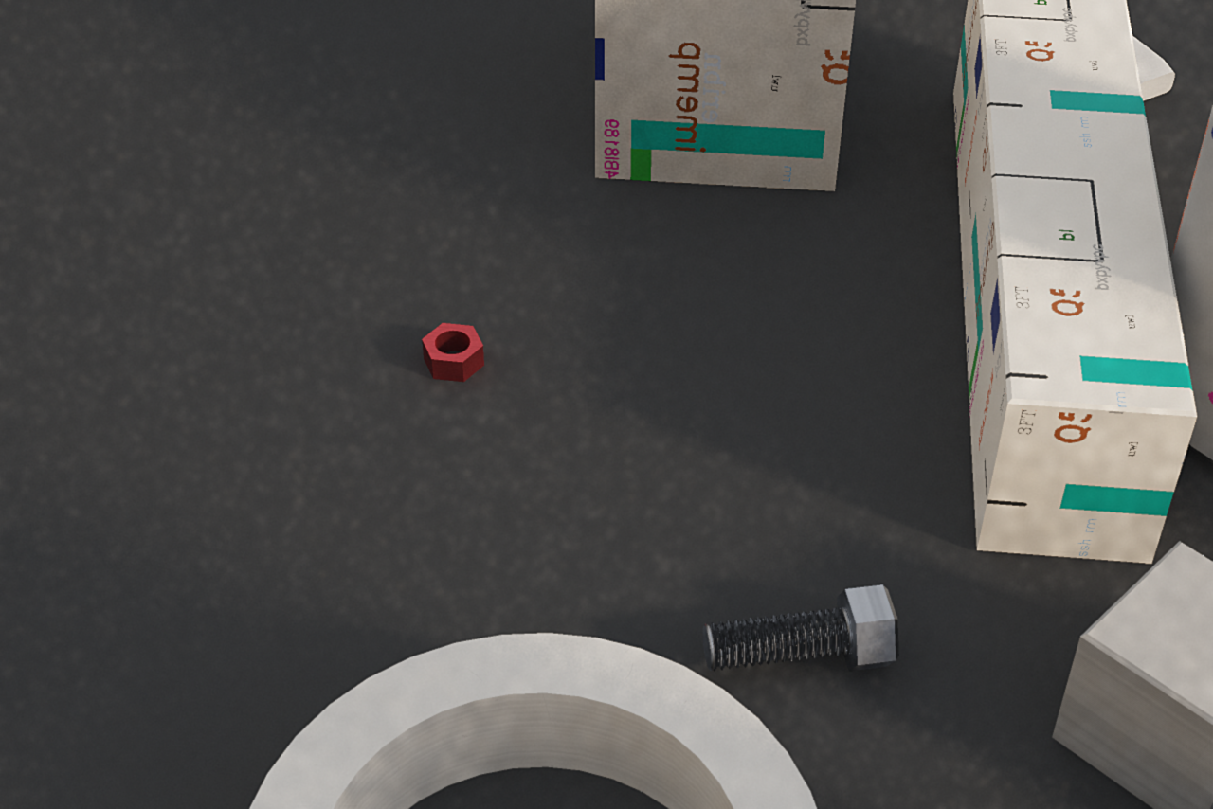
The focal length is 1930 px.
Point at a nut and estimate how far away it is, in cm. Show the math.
Location: (453, 342)
Edge pixels: (424, 352), (482, 352)
Apparent size = 482 - 424 = 58 px
True size ≈ 1.4 cm
Depth = focal length · true size / apparent size = 1930 · 1.4 / 58 = 46.6 cm
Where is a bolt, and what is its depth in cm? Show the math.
Location: (812, 634)
Edge pixels: (704, 648), (897, 624)
Apparent size = √((897 - 704)² + (648 - 624)²) = 194 px
True size ≈ 3.9 cm
Depth = focal length · true size / apparent size = 1930 · 3.9 / 194 = 38.8 cm
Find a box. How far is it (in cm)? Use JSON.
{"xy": [1065, 285], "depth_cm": 41.4}
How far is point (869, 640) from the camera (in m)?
0.389
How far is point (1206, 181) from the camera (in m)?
0.408
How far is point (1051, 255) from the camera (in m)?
0.422
